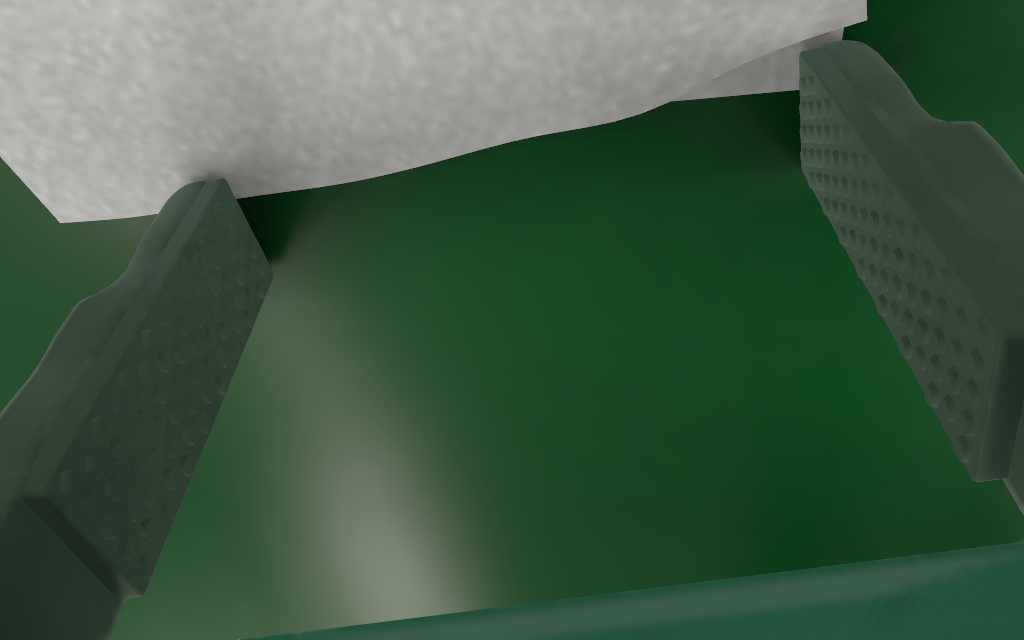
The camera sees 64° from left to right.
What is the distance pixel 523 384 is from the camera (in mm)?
177

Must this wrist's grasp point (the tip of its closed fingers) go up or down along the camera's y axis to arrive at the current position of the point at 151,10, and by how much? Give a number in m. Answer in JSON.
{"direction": "up", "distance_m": 0.021}

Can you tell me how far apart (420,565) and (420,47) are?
0.141m

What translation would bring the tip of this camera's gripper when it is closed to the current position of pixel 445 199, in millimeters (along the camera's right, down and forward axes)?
(-12, 4, 5)

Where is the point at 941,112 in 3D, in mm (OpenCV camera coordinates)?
(71, -35, 136)

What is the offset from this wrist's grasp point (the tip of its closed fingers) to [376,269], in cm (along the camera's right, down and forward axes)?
(-2.6, 1.6, 1.5)

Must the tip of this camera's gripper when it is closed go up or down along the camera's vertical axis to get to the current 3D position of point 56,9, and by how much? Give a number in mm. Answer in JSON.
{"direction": "up", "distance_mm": 21}

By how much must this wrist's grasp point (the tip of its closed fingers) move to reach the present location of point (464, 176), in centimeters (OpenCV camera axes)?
(-0.8, 0.1, 0.2)

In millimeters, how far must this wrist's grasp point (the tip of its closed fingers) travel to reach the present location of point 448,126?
14

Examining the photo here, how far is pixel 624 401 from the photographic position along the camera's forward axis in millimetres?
179

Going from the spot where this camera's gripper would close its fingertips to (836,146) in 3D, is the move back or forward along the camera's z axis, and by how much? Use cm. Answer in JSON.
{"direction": "back", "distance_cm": 2.7}

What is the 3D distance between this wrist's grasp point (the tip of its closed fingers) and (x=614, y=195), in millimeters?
19

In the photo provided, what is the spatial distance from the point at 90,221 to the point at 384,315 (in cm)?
5.7

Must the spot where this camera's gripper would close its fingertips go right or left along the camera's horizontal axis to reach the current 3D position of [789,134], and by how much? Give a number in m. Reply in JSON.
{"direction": "right", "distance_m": 0.047}

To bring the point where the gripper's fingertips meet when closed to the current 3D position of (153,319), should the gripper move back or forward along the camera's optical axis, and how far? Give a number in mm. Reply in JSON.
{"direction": "back", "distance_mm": 29}

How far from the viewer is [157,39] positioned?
129 millimetres

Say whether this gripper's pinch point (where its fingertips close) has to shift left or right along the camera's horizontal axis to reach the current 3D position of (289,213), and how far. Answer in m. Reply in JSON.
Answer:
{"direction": "left", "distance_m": 0.041}

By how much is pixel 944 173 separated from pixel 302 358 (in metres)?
0.126

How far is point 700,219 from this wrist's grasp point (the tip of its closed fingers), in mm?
36

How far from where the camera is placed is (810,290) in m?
0.160
